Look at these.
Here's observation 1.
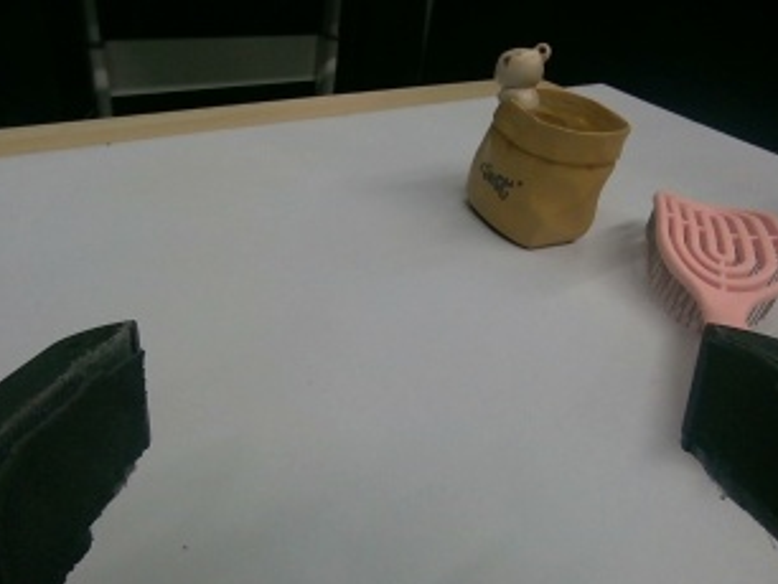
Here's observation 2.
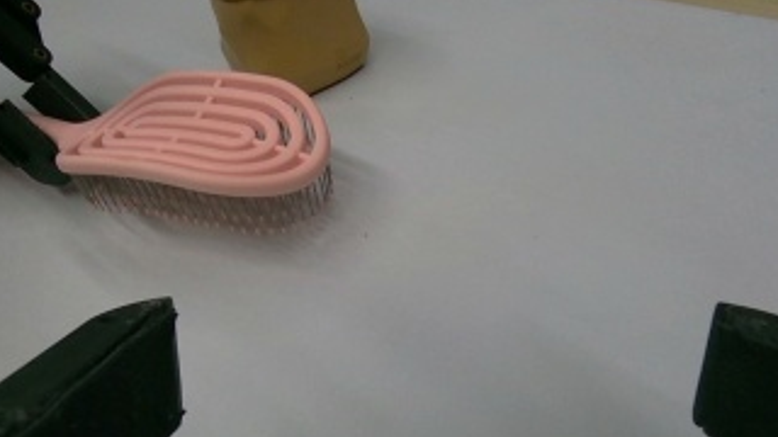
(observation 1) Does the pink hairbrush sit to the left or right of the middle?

right

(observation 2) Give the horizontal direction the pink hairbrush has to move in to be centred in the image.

right

